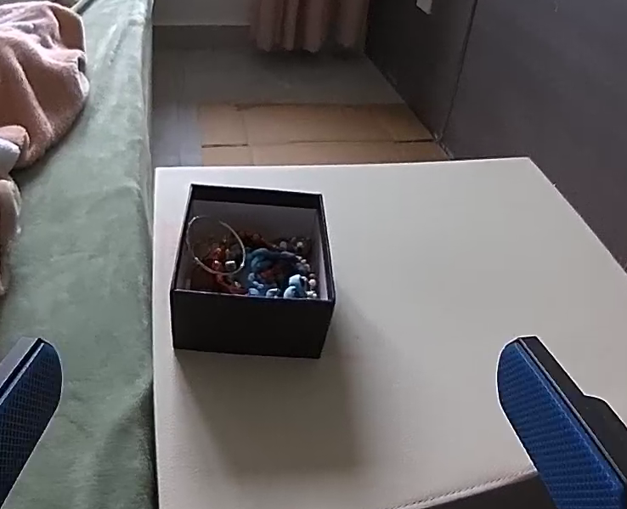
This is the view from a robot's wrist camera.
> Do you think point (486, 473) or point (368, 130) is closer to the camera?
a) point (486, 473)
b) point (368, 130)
a) point (486, 473)
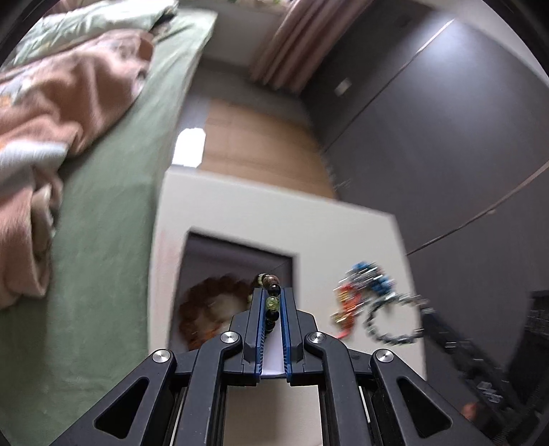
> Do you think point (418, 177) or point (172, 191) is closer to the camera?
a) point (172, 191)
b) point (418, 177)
a) point (172, 191)
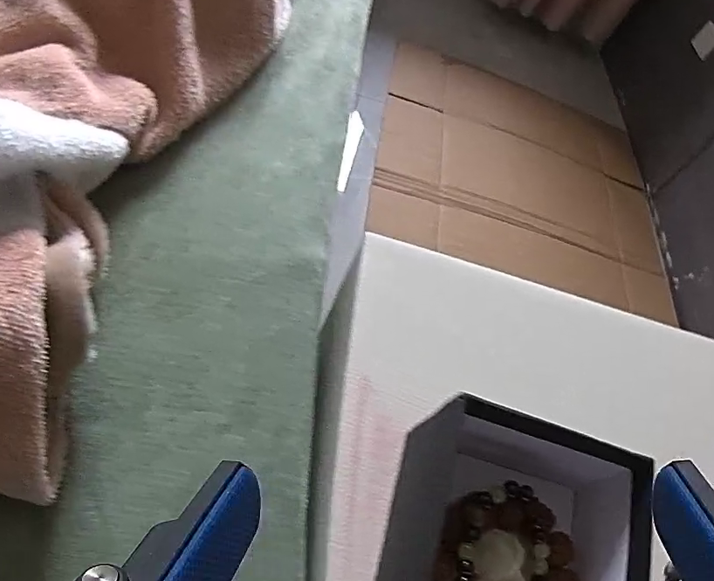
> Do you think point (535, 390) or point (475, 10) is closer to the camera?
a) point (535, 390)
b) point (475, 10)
a) point (535, 390)
